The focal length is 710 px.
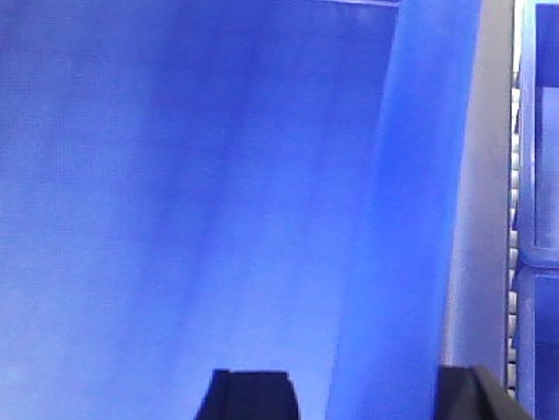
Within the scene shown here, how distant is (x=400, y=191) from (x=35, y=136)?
240mm

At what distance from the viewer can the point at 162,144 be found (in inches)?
12.60

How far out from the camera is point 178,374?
0.273 metres

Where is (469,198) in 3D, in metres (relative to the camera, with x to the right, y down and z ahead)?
(0.091, -0.006, 0.333)

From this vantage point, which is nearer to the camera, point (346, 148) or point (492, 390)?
point (492, 390)

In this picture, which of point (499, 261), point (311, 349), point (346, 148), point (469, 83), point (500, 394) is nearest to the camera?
point (500, 394)

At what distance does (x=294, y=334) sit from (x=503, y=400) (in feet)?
0.590

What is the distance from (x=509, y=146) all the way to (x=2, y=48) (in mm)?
281

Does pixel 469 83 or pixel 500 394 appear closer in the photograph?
pixel 500 394

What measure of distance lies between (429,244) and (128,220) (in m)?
0.201

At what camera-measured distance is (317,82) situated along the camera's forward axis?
324mm

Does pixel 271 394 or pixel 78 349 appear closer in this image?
pixel 271 394

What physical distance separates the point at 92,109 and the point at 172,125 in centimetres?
3.8

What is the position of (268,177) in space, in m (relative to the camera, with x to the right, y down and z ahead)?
(-0.005, -0.014, 0.307)

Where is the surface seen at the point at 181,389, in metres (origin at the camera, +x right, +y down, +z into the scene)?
(-0.037, 0.068, 0.272)

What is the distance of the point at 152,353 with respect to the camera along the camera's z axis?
0.276 m

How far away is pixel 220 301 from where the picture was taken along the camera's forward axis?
283 millimetres

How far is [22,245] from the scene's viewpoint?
12.04 inches

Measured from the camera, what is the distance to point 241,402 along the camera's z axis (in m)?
0.102

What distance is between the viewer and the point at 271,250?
29.3 cm

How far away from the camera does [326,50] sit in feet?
1.086

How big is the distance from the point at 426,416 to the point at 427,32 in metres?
0.094

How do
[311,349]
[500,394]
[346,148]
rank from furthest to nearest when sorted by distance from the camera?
[346,148], [311,349], [500,394]
